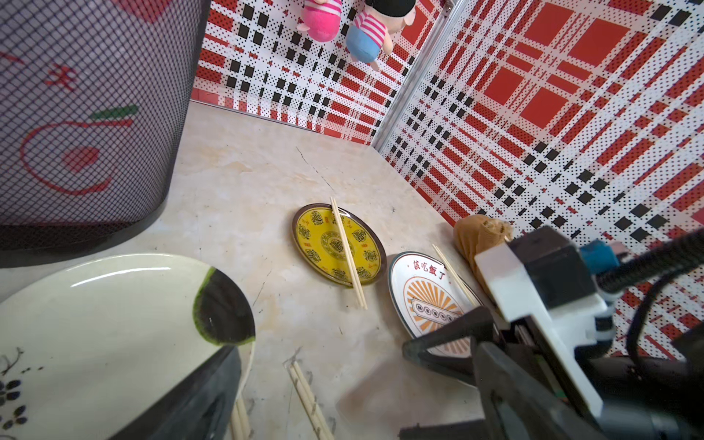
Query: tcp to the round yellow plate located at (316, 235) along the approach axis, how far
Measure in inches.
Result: To be level with the round yellow plate located at (316, 235), the gripper must still advance 9.8 inches.
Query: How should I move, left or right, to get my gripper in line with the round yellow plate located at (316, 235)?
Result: The lateral correction needed for the round yellow plate located at (316, 235) is to the left.
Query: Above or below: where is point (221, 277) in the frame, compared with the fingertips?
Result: In the frame, point (221, 277) is above the fingertips.
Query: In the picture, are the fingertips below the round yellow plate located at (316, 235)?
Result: Yes.
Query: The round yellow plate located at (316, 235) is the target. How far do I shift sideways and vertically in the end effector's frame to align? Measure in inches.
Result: The in-plane displacement from the gripper axis to the round yellow plate located at (316, 235) amounts to 2.2 inches left and 3.8 inches down.
